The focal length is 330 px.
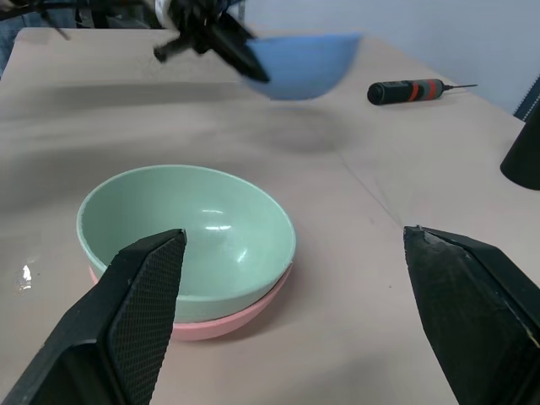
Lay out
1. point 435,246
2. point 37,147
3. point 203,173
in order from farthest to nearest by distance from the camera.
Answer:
point 37,147 > point 203,173 > point 435,246

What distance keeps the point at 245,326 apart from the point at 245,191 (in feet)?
0.343

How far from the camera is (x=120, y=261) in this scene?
0.074 metres

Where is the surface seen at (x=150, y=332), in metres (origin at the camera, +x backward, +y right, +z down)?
(-0.073, -0.025, 0.029)

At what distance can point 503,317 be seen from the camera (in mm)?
60

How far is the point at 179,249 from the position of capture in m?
0.096

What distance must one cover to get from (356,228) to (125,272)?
0.282 meters

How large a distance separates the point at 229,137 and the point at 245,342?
0.266 meters

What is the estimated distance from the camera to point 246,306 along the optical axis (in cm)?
20.1

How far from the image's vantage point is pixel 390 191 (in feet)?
1.243

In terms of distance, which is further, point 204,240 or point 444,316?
point 204,240

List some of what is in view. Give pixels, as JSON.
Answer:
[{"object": "stacked green bowl", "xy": [190, 232]}]

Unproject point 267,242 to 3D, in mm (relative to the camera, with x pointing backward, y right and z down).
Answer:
(-262, 2, 32)

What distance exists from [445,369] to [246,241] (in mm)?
206

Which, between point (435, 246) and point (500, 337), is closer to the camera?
point (500, 337)

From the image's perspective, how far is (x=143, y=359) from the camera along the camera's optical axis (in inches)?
2.72

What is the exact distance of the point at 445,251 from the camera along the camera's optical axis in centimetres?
7.9

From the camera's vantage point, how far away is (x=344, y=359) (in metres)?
0.227
